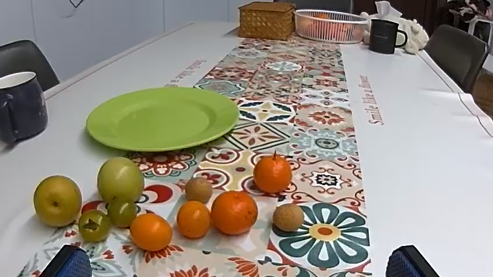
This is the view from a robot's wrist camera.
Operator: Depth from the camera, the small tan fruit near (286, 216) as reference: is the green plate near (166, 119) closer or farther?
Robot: Farther
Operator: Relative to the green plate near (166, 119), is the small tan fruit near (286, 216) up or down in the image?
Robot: Down
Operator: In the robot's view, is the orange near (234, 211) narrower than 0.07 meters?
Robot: Yes
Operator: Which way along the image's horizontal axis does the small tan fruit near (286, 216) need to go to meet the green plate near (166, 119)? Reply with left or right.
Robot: Left
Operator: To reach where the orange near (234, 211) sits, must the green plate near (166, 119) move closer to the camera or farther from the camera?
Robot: Closer
